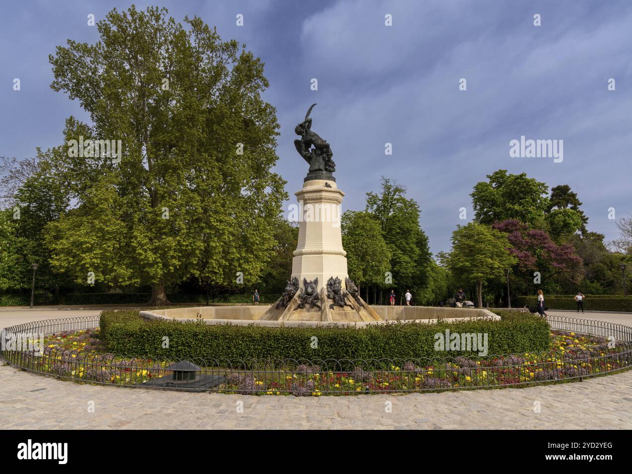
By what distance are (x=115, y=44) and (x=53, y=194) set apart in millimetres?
12418

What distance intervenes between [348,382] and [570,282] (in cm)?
4789

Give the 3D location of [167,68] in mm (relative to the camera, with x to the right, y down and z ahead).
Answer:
(-11331, -12897, 31155)

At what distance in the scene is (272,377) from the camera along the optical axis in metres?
9.01

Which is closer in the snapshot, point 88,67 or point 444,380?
point 444,380

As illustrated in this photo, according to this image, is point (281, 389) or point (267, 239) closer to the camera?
point (281, 389)

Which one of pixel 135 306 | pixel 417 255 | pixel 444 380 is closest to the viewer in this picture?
pixel 444 380

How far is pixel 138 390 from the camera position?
8379 millimetres

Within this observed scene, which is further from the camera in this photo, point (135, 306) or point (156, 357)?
point (135, 306)

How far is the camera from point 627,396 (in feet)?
26.1

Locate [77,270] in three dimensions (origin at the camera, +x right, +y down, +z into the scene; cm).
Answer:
(-1651, 236, 2820)

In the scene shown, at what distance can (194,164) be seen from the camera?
30.0 meters

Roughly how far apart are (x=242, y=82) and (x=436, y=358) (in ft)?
95.8

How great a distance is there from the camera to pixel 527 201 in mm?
46982

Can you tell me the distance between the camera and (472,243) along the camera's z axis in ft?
133

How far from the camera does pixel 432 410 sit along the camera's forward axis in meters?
7.10

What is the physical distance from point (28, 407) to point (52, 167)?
28.9 meters

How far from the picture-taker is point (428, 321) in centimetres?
1202

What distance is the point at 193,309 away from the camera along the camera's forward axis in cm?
1795

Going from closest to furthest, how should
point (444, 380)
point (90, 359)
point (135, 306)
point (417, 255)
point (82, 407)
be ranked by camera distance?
1. point (82, 407)
2. point (444, 380)
3. point (90, 359)
4. point (135, 306)
5. point (417, 255)

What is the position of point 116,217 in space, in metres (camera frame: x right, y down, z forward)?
(-13.78, -1.31, 28.18)

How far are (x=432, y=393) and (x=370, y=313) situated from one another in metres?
6.40

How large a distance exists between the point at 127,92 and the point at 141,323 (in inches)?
919
